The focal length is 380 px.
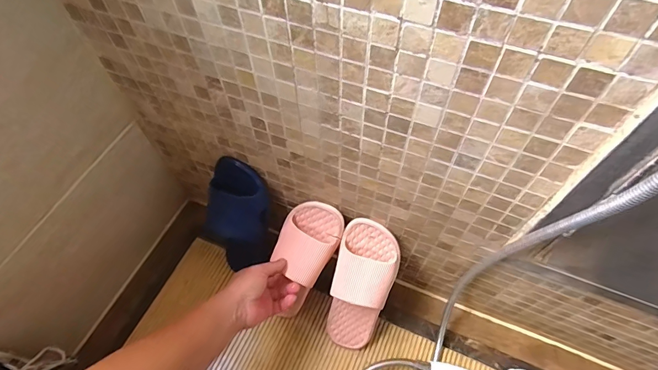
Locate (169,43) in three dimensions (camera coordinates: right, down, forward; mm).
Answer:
(-202, -178, 482)

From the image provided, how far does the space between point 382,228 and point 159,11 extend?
0.441m

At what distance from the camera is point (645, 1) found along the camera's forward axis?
0.804 ft

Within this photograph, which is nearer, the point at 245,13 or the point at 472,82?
the point at 472,82

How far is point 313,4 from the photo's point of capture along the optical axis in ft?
1.132

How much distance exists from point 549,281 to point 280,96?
18.81 inches

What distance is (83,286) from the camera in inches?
28.53

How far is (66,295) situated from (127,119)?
339 mm

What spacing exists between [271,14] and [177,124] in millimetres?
357

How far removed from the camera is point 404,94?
387 mm

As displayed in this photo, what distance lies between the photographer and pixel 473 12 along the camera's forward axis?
294mm

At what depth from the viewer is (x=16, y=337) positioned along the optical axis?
62.5 cm

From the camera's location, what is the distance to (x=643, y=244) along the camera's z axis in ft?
1.344

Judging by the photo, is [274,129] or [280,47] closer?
[280,47]

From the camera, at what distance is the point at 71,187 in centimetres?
61.5

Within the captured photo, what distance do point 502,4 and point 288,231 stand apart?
50.0cm

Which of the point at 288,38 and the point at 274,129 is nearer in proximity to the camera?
the point at 288,38

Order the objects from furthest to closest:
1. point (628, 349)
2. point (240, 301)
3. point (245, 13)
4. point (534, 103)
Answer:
point (628, 349), point (240, 301), point (245, 13), point (534, 103)

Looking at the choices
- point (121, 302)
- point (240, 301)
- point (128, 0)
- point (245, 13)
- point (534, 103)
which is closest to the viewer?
point (534, 103)

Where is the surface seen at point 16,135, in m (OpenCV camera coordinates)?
(-0.416, -0.066, 0.508)

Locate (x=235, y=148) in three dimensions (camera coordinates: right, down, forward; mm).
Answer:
(-158, -61, 642)

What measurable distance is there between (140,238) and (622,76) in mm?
862

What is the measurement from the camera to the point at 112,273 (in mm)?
786
